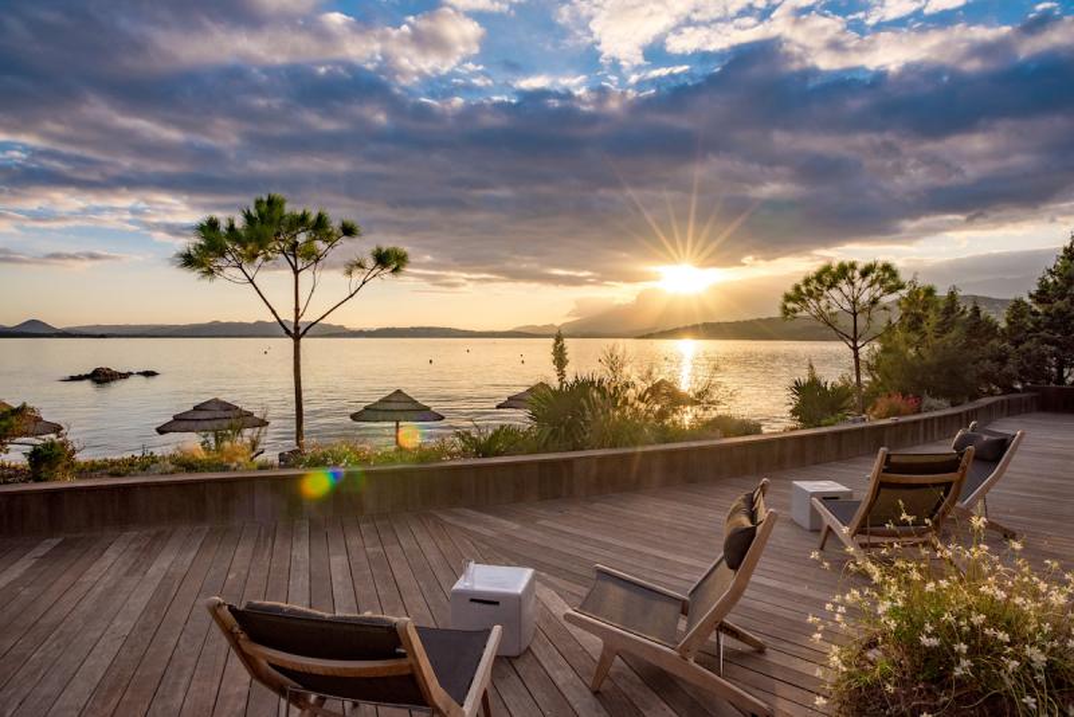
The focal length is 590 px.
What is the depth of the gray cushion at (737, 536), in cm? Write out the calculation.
Opposite edges: (746, 493), (735, 571)
Real span ~ 33.6 cm
Span in the image = sqrt((746 - 735)**2 + (571 - 493)**2) = 79 px
Distance = focal length * real span / span in the image = 590 * 33.6 / 79 = 250.9 cm
